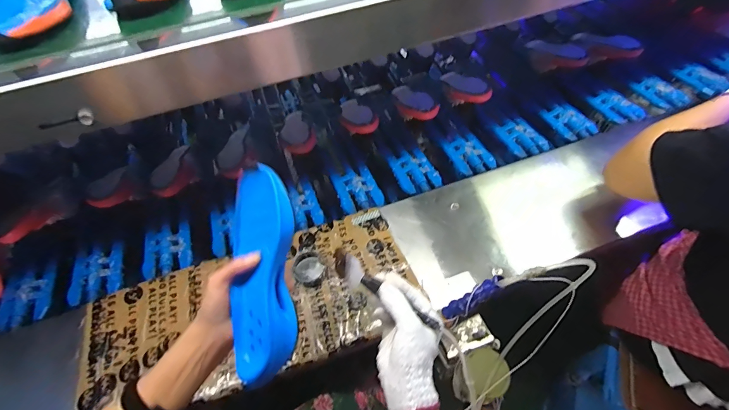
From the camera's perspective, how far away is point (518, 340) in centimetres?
57.1

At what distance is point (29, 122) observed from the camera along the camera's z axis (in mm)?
413

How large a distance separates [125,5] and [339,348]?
1.837 feet

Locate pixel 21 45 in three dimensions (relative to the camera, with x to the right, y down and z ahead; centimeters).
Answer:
(-40.3, -18.8, 41.8)

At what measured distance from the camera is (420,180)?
2.614ft

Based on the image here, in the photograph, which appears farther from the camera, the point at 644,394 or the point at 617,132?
the point at 617,132

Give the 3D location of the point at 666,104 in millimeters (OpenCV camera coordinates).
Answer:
(768, -257, 907)

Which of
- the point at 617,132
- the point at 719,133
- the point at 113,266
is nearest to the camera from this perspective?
the point at 719,133

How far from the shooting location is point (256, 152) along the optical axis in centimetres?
87.2

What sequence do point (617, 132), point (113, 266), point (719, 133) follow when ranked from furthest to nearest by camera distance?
point (617, 132)
point (113, 266)
point (719, 133)

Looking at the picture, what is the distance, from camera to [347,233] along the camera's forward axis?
69.1 cm

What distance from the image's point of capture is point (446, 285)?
621 mm

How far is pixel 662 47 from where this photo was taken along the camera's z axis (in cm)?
113.5

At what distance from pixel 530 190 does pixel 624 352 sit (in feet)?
1.35

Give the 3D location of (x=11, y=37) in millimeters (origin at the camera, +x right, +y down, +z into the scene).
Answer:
(-401, -191, 404)

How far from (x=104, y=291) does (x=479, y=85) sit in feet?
2.94

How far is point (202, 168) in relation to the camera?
80.7cm

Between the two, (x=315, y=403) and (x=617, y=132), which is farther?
(x=617, y=132)

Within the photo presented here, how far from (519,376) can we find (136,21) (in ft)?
3.99

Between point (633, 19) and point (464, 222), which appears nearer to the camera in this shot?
point (464, 222)

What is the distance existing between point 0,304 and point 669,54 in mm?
1846

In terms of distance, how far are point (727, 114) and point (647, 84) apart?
389mm

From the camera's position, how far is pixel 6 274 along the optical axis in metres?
0.73
